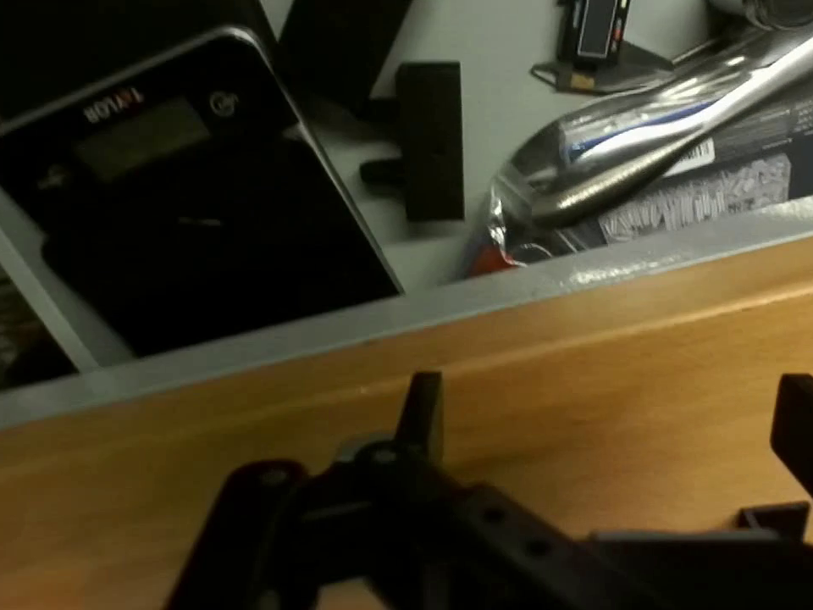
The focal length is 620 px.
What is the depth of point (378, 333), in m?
0.28
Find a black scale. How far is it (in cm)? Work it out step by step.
Location: (161, 170)
Edges: (68, 286), (316, 143)
Size in the image = √((316 − 68)² + (286 − 143)²) = 286 px
Actual size ≈ 15.5 cm
Depth = focal length × actual size / size in the image = 620 × 15.5 / 286 = 33.6 cm
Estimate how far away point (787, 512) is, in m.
0.28
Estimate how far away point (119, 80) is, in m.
0.28
